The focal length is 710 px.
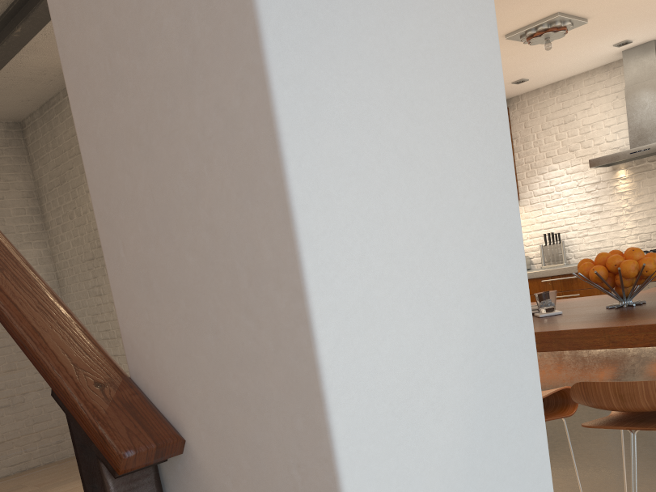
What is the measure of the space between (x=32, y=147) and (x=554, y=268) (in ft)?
17.0

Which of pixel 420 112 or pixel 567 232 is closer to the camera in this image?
pixel 420 112

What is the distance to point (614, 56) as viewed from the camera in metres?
7.34

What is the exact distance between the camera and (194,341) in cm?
94

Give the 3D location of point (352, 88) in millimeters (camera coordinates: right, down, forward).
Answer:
(27, -174, 864)

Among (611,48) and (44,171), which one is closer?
(44,171)

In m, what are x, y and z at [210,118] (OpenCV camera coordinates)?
(-0.14, -0.14, 0.86)

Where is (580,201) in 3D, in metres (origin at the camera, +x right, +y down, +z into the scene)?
(2.70, -0.45, 7.86)

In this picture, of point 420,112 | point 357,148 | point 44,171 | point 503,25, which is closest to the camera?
point 357,148

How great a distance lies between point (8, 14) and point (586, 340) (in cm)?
378

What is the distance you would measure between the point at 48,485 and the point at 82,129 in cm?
65

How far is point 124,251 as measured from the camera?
104cm

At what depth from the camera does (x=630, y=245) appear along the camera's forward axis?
7.49 metres

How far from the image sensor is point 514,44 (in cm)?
628

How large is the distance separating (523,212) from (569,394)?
592cm

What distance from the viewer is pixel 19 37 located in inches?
176

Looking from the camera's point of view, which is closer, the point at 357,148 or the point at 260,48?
the point at 260,48

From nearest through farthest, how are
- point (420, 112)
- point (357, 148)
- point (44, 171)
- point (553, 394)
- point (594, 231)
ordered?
point (357, 148) < point (420, 112) < point (553, 394) < point (44, 171) < point (594, 231)

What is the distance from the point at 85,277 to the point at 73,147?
3.44 feet

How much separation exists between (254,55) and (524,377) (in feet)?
1.94

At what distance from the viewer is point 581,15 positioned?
583 centimetres

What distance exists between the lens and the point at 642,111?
7.06 metres

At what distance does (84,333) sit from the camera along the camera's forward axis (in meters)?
1.14
